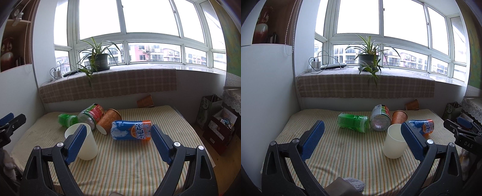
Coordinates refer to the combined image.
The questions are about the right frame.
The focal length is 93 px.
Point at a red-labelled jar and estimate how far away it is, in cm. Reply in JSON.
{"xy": [380, 119], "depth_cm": 33.0}
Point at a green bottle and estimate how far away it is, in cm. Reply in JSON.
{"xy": [354, 122], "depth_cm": 32.7}
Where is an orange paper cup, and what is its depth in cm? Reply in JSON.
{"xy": [399, 116], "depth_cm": 34.7}
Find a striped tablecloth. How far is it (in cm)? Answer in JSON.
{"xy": [346, 150], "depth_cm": 25.9}
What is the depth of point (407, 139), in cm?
8.2
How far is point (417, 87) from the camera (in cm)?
51.1
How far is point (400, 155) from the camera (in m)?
0.221
